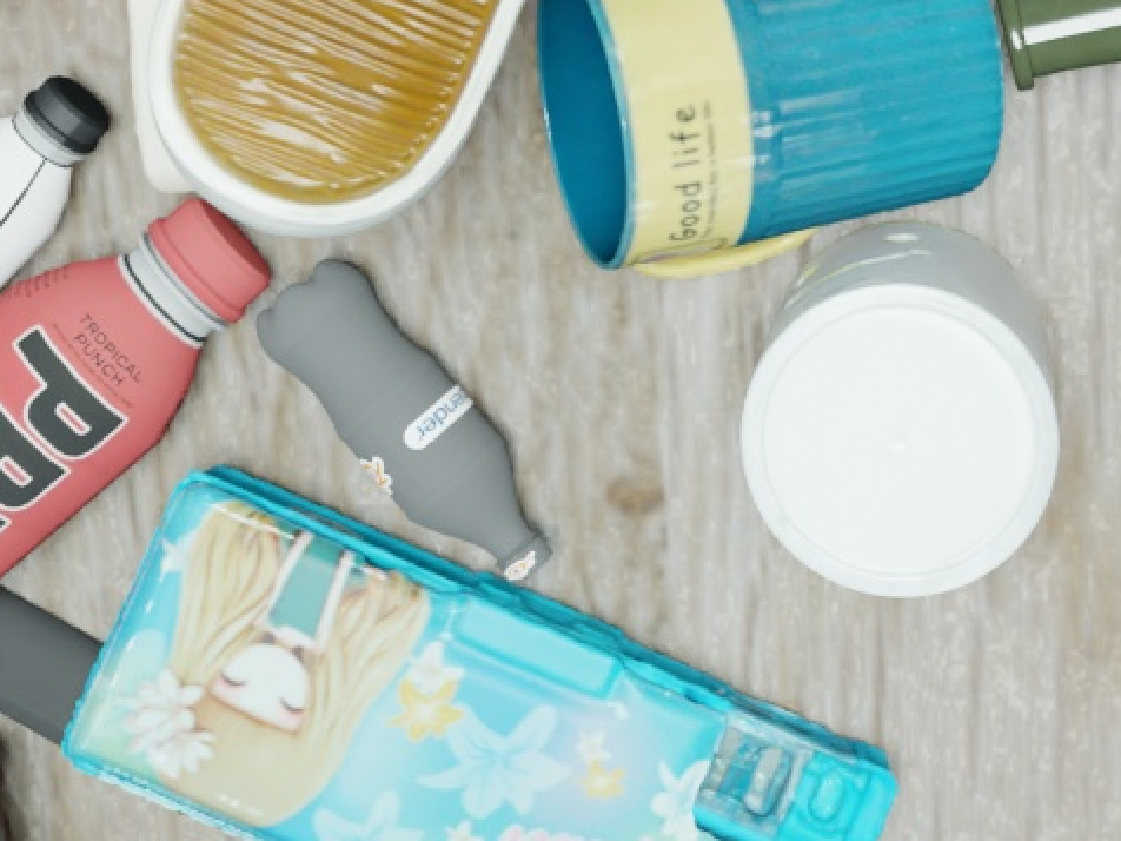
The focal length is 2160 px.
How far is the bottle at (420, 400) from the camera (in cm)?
63.4
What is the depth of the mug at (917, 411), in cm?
58.5
